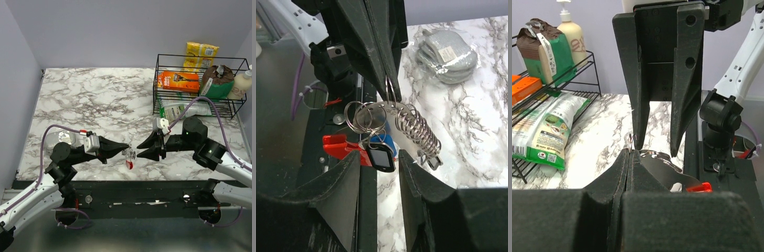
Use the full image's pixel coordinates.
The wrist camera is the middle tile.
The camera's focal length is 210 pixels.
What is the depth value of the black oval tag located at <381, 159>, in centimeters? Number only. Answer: 14.6
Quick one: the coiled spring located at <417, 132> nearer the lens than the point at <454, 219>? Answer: nope
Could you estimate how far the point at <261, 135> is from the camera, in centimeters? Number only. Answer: 48.5
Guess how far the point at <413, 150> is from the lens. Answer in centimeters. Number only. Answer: 17.0
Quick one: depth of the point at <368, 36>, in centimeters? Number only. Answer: 14.4
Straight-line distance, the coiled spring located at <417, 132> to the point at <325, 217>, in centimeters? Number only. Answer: 10.2
